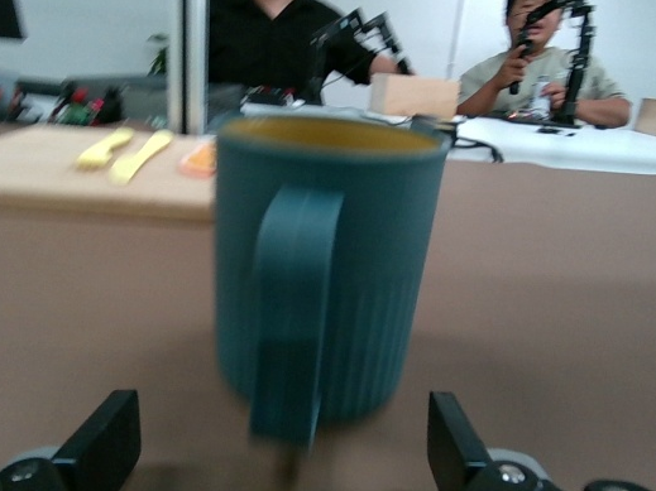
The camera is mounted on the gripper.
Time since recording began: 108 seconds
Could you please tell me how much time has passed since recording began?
108 seconds.
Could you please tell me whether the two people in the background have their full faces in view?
No, they don't.
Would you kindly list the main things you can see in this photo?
A mug, two yellow utensils, a wooden board, two people, black robotic equipment, a table and gripper jaws.
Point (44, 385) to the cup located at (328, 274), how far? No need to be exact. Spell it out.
Twelve centimetres
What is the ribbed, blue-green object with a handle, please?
A mug.
